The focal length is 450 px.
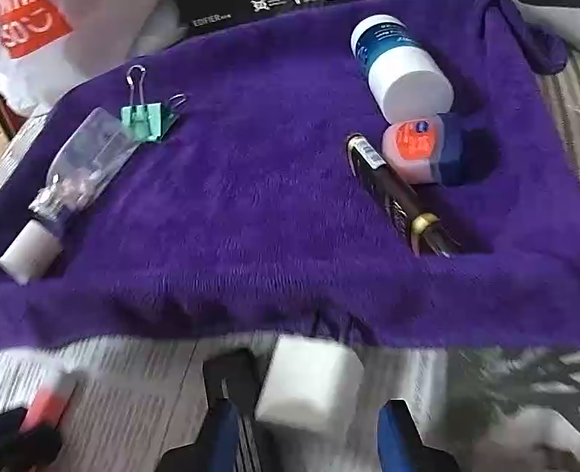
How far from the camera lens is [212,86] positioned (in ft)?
1.01

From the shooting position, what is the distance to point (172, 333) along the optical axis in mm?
180

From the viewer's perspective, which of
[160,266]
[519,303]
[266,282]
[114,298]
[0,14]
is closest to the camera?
[519,303]

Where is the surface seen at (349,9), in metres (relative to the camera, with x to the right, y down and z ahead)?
(0.036, -0.145, 0.258)

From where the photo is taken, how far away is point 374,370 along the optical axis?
0.15 metres

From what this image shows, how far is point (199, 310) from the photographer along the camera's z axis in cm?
16.1

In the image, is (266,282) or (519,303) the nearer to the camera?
(519,303)

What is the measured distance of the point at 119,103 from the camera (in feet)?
1.08

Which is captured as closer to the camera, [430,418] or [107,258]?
[430,418]

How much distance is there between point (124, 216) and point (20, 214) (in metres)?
0.10

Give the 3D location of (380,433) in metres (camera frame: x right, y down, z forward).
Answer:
(0.024, 0.052, 0.108)

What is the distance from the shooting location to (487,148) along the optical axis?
0.19m

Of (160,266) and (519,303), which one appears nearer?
(519,303)

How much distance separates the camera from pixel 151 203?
0.25 meters

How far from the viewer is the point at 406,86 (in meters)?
0.19

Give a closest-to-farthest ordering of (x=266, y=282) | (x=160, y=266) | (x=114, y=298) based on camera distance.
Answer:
(x=266, y=282), (x=114, y=298), (x=160, y=266)

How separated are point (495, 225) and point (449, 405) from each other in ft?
0.24

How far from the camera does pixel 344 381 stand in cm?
13.0

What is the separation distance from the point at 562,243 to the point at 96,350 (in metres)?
0.20

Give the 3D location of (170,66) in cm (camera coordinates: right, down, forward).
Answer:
(-8.8, -12.8, 31.0)

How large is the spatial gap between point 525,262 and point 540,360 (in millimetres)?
41

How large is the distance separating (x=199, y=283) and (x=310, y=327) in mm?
42

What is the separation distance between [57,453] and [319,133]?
0.21 m
